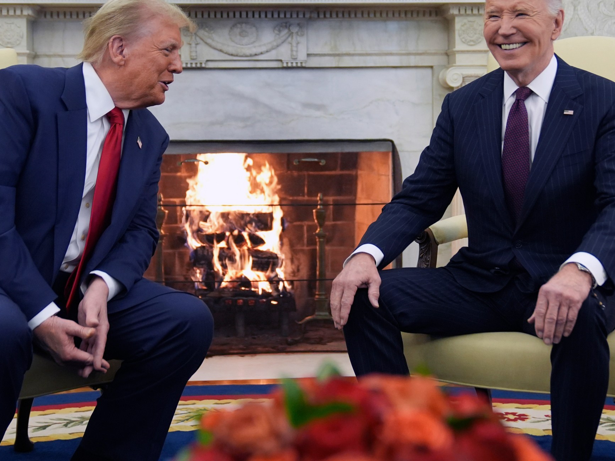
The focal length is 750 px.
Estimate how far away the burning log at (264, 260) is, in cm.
350.4
